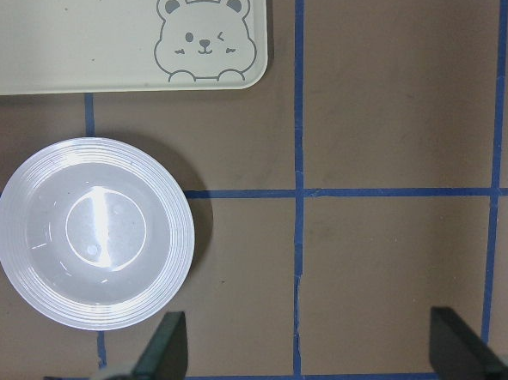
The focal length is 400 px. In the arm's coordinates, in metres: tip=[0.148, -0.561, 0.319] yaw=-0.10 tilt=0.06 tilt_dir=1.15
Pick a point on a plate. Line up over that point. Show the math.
Plate: at (97, 226)
Where the gripper would land: (281, 208)
Offset right in the image ~ -0.219 m
Offset up in the image ~ -0.015 m
Image right, in the arm's axes = (cos(yaw), sin(yaw)) = (cos(-0.10), sin(-0.10)) = (0.995, -0.100)
Image up, in the arm's axes = (-sin(yaw), cos(yaw)) = (0.100, 0.995)
Move = offset right * image right + offset up * image up = -0.219 * (0.995, -0.100) + (-0.015) * (0.100, 0.995) = (-0.219, 0.007) m
Target = tip + move = (0.148, -0.561) + (-0.219, 0.007) = (-0.071, -0.554) m
Distance to move = sqrt((-0.219)**2 + 0.007**2) = 0.219 m
Lined up already (within 0.02 m)? 0.219 >= 0.02, so no
